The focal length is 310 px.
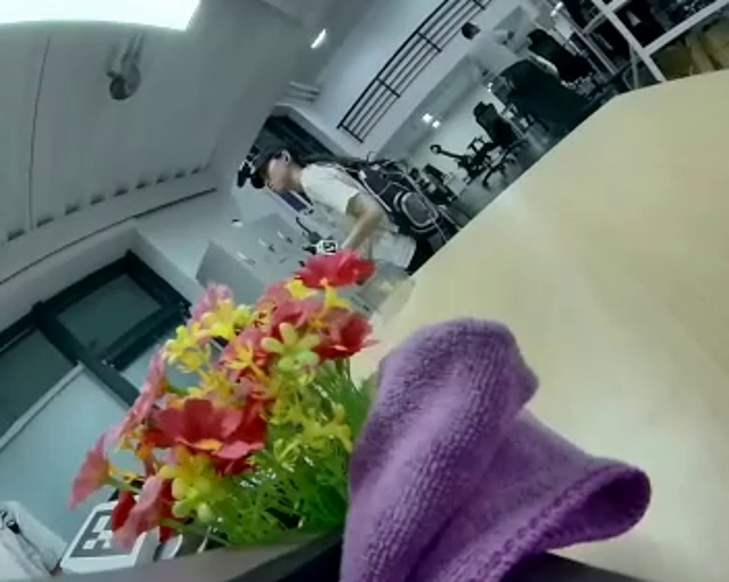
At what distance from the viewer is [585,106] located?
1619mm

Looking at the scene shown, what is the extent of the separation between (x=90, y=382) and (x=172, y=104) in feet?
7.432

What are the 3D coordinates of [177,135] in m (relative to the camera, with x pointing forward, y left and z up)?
(2.654, 1.696, 1.491)

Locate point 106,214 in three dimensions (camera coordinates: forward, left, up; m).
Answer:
(2.302, 2.151, 0.746)

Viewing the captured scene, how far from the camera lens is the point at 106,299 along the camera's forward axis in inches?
91.81

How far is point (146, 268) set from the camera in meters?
2.645

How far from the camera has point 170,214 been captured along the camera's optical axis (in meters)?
2.839

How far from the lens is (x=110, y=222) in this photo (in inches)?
90.10

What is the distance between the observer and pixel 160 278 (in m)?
2.657

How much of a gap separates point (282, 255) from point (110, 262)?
62.11 inches

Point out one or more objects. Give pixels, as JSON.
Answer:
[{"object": "flowers", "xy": [241, 419]}, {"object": "folded purple cloth", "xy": [444, 512]}]

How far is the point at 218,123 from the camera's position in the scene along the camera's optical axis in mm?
3027

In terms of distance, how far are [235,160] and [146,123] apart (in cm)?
116.2

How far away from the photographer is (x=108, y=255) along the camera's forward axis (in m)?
2.378
